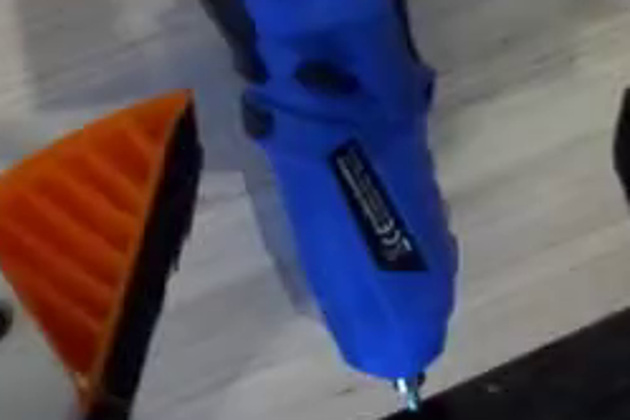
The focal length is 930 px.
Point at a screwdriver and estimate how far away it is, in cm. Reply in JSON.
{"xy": [309, 46], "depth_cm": 23.7}
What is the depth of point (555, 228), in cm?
34.0
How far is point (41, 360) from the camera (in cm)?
13.7
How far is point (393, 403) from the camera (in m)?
0.348
